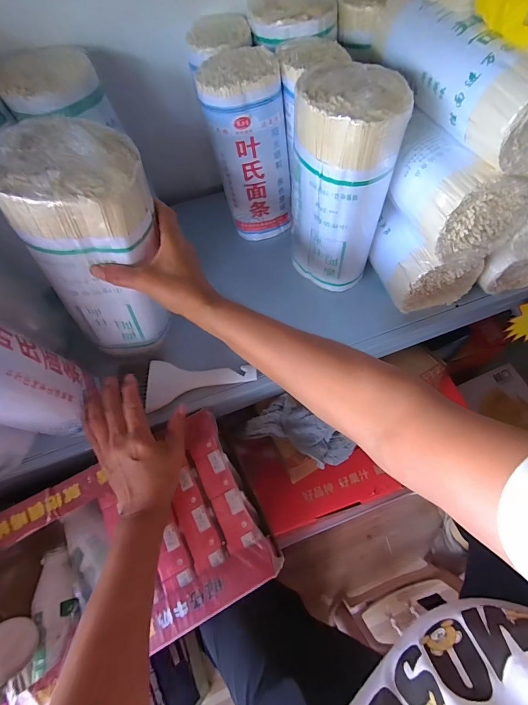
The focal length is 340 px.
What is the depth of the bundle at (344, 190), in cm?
43.3
